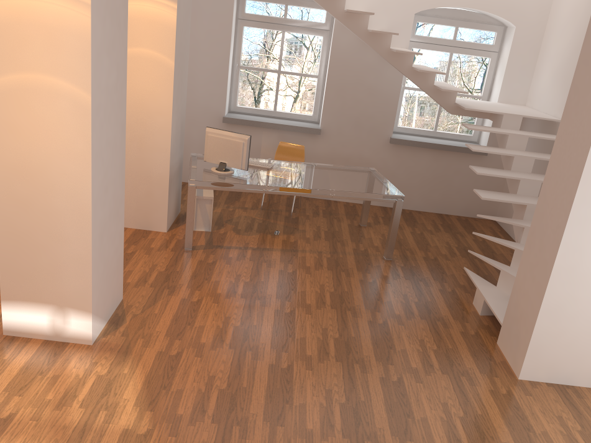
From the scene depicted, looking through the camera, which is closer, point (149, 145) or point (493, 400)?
point (493, 400)

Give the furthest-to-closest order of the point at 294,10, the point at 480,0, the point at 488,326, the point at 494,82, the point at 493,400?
the point at 294,10 > the point at 494,82 > the point at 480,0 > the point at 488,326 > the point at 493,400

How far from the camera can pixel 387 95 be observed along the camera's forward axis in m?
7.35

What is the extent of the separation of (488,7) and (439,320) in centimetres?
428

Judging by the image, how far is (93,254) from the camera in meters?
3.70

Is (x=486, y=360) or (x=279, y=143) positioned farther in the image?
(x=279, y=143)

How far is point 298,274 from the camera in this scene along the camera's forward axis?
5424 millimetres

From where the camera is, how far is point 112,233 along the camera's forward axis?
4.06m

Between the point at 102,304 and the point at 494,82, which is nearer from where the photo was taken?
the point at 102,304

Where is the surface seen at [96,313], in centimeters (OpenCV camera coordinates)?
(-142, 66, 392)

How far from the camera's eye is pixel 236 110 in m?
7.78

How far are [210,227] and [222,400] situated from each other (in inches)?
114

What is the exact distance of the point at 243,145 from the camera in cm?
568

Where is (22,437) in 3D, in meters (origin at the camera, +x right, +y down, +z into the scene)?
(-1.51, 1.19, 3.03)

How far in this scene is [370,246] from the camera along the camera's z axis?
20.9 feet

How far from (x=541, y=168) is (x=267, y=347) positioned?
4.35m

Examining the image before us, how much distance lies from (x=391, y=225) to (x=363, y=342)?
1839 mm

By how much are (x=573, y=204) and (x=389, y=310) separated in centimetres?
185

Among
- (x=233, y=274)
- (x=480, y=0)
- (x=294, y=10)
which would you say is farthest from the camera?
(x=294, y=10)

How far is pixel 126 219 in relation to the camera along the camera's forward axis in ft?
19.5

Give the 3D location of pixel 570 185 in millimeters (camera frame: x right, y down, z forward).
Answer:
(1871, -246, 3765)

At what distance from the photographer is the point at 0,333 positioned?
3905 millimetres

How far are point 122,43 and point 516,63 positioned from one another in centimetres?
536
